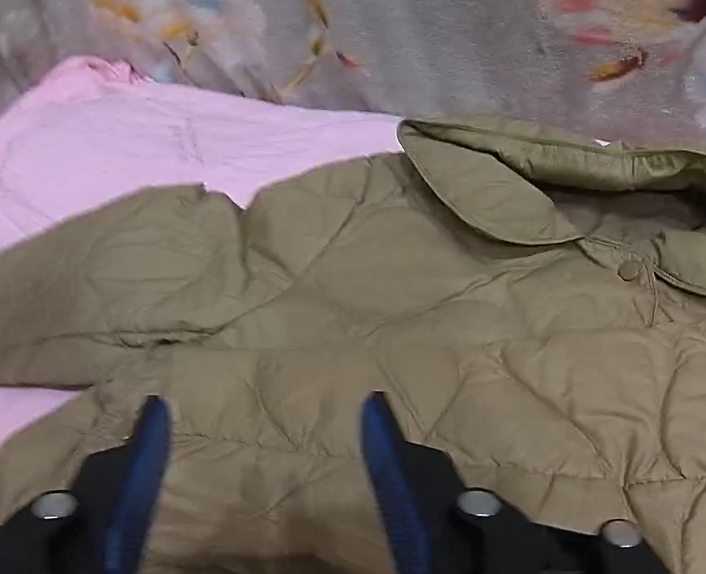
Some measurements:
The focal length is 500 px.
Q1. Any idea how far the jacket at pixel [506, 389] is from the spot at pixel [54, 274]? No need to be exact.
A1. 31cm.

Q2. What's the distance between the spot at pixel [64, 466] and the spot at pixel [414, 493]? No need to be exact.
A2. 20cm.

Q3. From where this photo was taken, how far away is the jacket at pixel [506, 389]? No need to be exact.
A3. 23cm.

Q4. How far does the camera sit from the spot at pixel [54, 274]? No need to be exact.
A4. 32cm.

Q5. Find the distance between the spot at pixel [387, 317] and the camera. No need to be exact.
A5. 27cm.

Q6. Depth estimate for the spot at pixel [275, 350], please. No need to be exact.
A6. 26cm.

Q7. If you stretched a string from the spot at pixel [325, 528] straight to the spot at pixel [387, 317], how long would it be? No need to be exact.
A7. 12cm.

